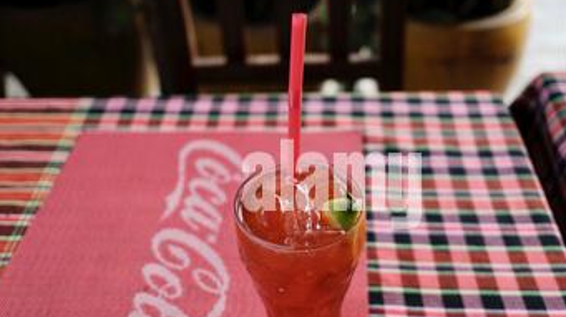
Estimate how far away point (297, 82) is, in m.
0.617
